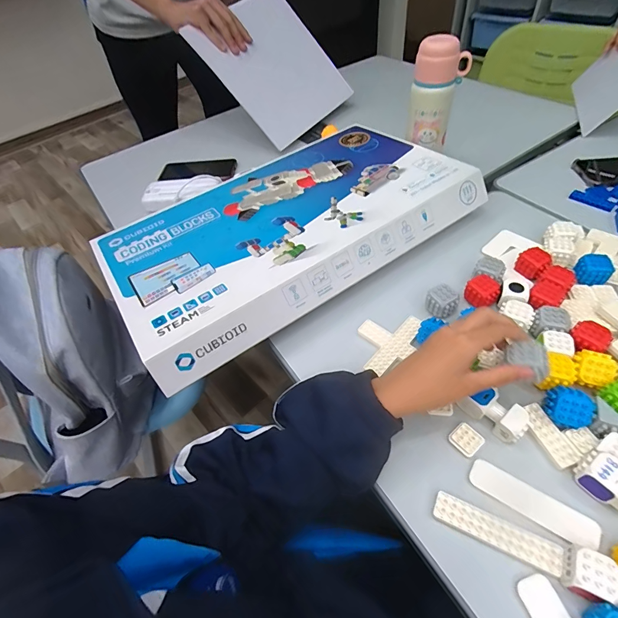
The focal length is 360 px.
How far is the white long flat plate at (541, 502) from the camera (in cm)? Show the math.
Edge pixels: (470, 470), (600, 541)
Actual size ≈ 13.6 cm
Size in the image = √((600 - 470)² + (541 - 470)²) = 148 px
Distance = focal length × actual size / size in the image = 360 × 13.6 / 148 = 33.1 cm
